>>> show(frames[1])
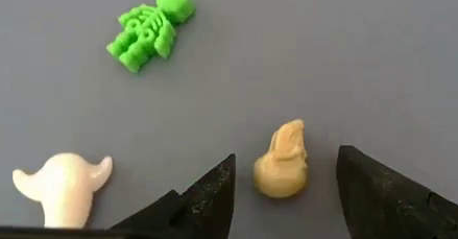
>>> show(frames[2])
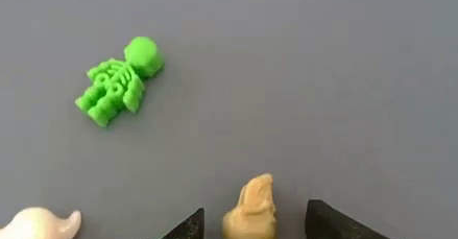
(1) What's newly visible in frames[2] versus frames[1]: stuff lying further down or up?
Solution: up
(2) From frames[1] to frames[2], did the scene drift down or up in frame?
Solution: down
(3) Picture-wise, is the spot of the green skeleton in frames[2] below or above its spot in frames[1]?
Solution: below
